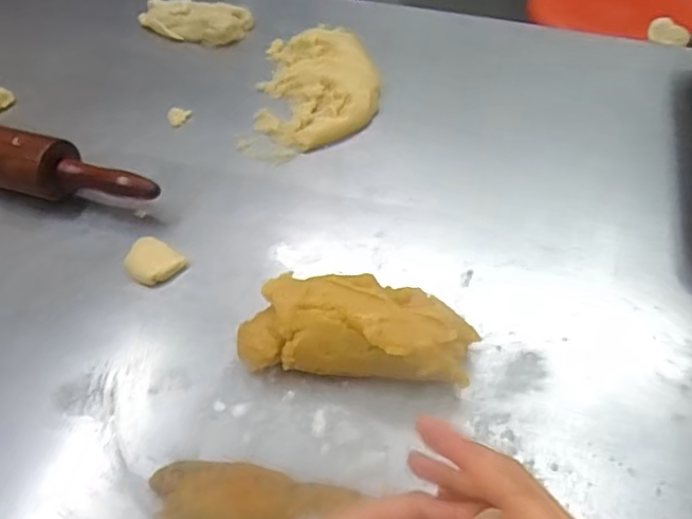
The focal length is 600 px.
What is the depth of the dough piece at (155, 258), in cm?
54.3
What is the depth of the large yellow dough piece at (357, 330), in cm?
47.4
